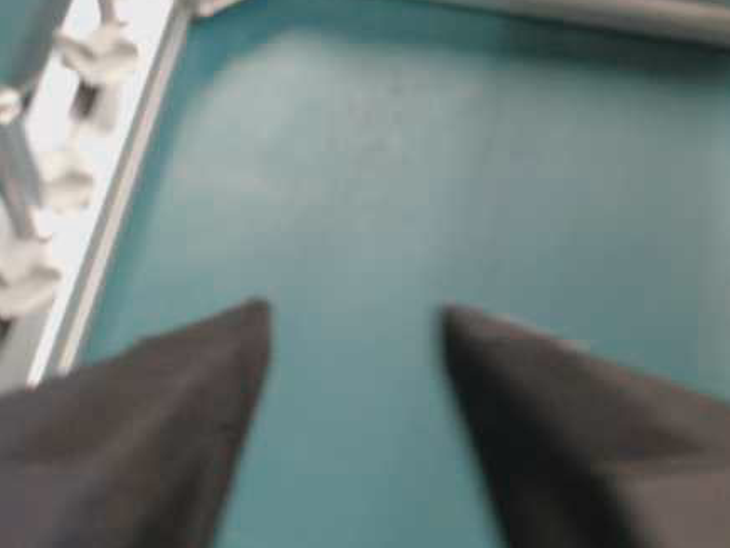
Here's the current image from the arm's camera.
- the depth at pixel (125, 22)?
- 334 mm
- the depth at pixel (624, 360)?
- 320 mm
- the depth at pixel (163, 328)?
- 313 mm
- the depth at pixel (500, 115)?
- 366 mm
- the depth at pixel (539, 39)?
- 386 mm
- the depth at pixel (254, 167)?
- 347 mm
